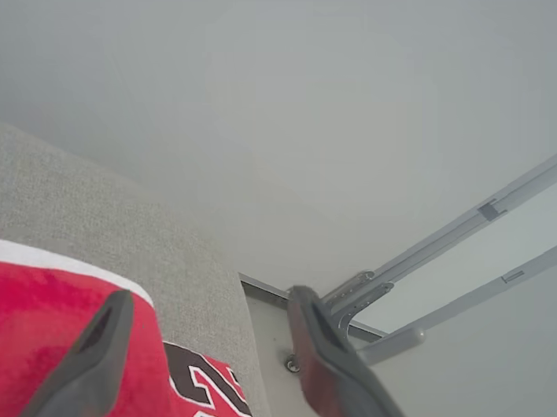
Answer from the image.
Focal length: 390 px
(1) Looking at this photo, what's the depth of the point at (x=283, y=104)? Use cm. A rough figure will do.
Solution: That's 56 cm.
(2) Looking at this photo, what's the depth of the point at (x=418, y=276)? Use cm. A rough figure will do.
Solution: That's 85 cm.
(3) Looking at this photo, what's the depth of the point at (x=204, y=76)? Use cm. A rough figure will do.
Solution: That's 52 cm.
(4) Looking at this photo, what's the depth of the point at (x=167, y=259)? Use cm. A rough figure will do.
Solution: That's 26 cm.
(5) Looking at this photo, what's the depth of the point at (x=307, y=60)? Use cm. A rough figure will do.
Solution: That's 53 cm.
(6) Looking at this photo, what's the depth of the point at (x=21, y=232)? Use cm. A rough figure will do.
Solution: That's 18 cm.
